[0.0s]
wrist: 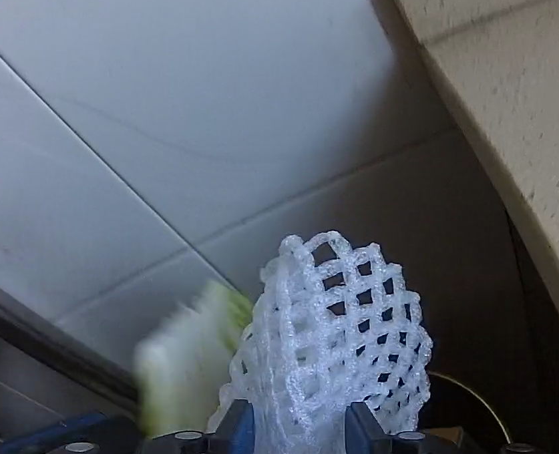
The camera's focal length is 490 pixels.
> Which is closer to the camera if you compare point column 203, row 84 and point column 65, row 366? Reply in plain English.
Point column 203, row 84 is closer to the camera.
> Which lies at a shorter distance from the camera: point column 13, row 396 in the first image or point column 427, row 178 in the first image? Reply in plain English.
The nearer one is point column 427, row 178 in the first image.
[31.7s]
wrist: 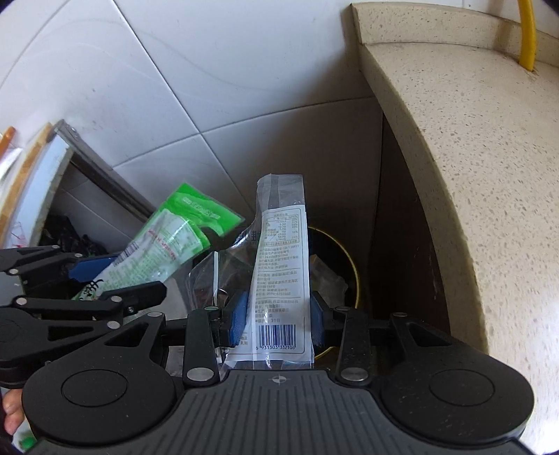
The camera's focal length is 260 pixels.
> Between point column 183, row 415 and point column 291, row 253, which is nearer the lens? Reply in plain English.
Point column 183, row 415, by the look of it.
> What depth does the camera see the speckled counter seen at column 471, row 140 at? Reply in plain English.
Estimated at 112 mm.
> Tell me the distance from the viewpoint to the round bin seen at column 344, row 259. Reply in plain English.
About 384 mm from the camera.
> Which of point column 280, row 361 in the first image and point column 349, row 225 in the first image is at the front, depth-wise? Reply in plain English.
Should be point column 280, row 361 in the first image.
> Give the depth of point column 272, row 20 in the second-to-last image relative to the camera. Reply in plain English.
It's roughly 257 mm from the lens.
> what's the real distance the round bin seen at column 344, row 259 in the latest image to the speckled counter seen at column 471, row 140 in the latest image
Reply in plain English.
Just about 287 mm.
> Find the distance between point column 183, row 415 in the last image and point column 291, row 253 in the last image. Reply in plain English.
They're about 121 mm apart.
